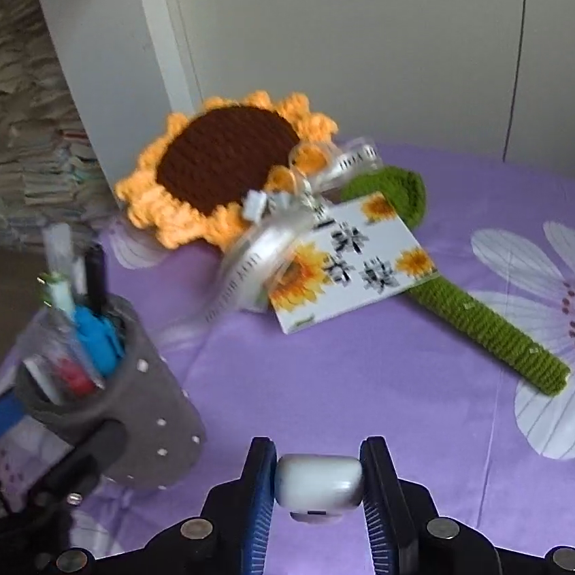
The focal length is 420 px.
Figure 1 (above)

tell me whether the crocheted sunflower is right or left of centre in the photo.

Left

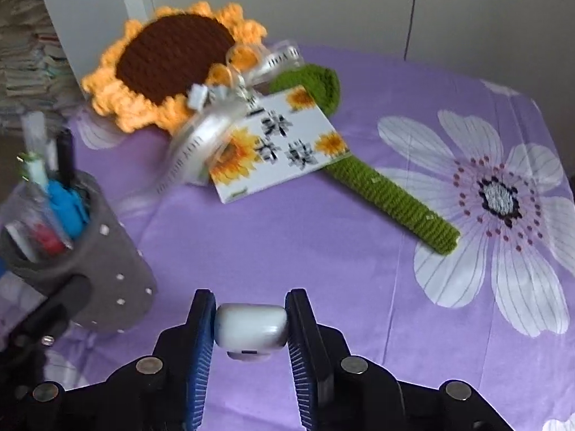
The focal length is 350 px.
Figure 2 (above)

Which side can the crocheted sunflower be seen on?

Left

